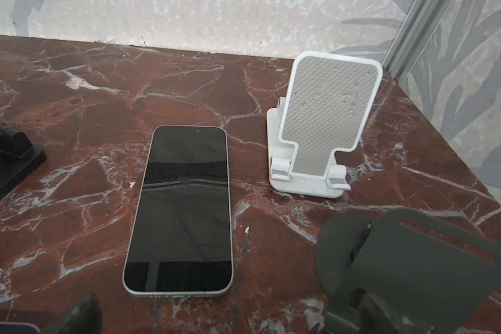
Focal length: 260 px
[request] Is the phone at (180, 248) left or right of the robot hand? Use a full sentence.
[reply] The phone at (180, 248) is positioned to the gripper's left.
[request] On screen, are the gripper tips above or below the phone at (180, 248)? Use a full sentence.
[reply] The gripper tips appear below the phone at (180, 248) in the photo.
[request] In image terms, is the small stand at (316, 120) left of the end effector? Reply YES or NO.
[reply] NO
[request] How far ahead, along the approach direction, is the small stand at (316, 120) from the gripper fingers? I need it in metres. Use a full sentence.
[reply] Ignoring sideways offset, the small stand at (316, 120) is ahead of the fingertips along the gripper's axis by 0.136 m.
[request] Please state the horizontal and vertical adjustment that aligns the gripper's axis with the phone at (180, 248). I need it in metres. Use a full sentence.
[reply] The in-plane displacement from the gripper axis to the phone at (180, 248) amounts to 0.030 m left and 0.046 m down.
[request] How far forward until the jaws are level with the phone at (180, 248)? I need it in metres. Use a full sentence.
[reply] Counting only the direction the gripper points, the phone at (180, 248) is ahead of the jaw tips by 0.072 m.
